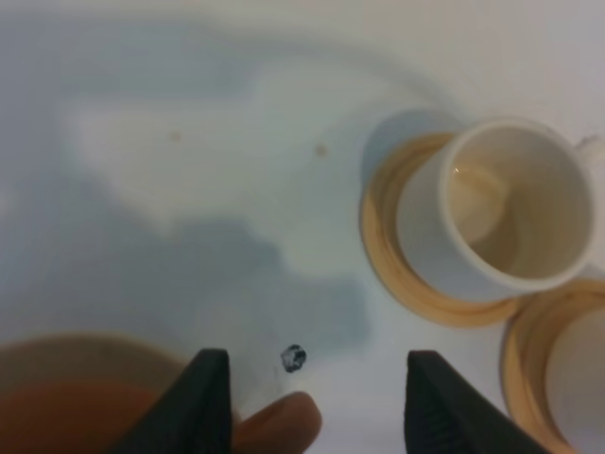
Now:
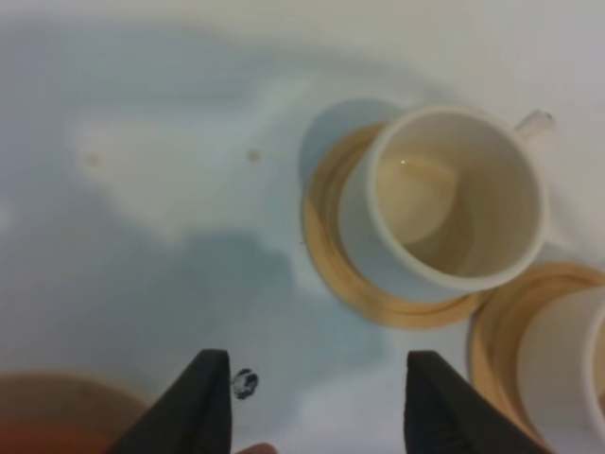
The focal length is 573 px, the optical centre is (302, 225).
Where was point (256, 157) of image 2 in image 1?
[324, 150]
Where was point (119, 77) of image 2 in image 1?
[206, 62]
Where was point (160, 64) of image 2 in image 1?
[244, 55]
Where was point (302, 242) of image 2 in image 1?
[359, 234]
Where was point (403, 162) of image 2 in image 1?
[457, 170]
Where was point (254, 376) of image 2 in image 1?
[303, 353]
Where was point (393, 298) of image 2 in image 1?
[440, 295]
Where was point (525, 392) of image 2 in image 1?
[554, 395]
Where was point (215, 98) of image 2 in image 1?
[291, 92]
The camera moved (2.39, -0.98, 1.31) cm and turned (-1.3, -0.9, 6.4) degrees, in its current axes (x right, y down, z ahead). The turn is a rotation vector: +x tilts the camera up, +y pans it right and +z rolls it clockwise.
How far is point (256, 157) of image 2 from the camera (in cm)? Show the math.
Match in image 1: (324, 150)
Lens distortion: small
With the camera's turn undone = (324, 150) rotated by (1.3, 0.9, -6.4) degrees = (324, 134)
Parallax in x = 324 - 256 = 68 px
Pixels from centre = 324 - 302 = 22 px
Depth = (focal length × move right - pixels from centre × move ahead) / parallax = (573 × 2.39 - 22 × 1.31) / 68 = (1369.47 - 28.82) / 68 = 1340.65 / 68 = 19.7 cm
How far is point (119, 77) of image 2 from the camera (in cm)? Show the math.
Match in image 1: (206, 62)
Lens distortion: small
With the camera's turn undone = (206, 62) rotated by (1.3, 0.9, -6.4) degrees = (196, 60)
Parallax in x = 196 - 119 = 77 px
Pixels from centre = 196 - 302 = -106 px
Depth = (focal length × move right - pixels from centre × move ahead) / parallax = (573 × 2.39 - (-106) × 1.31) / 77 = (1369.47 - (-138.86)) / 77 = 1508.33 / 77 = 19.6 cm
